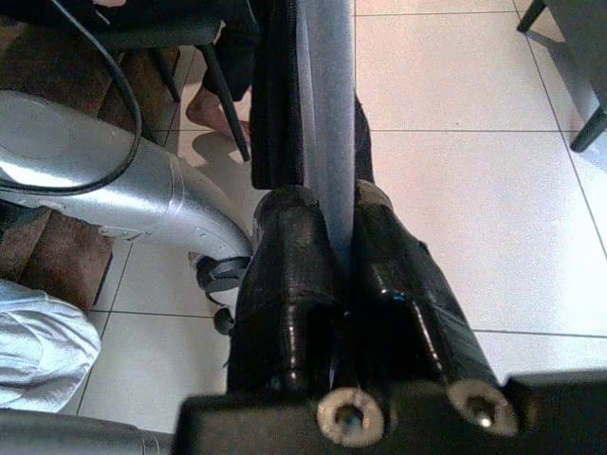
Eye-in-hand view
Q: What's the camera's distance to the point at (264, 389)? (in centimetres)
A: Somewhere near 7.2 cm.
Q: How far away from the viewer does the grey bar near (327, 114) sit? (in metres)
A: Roughly 0.060 m.
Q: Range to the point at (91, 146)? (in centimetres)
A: The point at (91, 146) sits about 28.8 cm away.
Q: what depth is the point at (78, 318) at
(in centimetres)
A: It's about 72.5 cm away.
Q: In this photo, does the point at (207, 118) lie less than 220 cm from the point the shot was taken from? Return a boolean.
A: True
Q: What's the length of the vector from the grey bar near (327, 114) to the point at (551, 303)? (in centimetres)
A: Just about 90.8 cm.
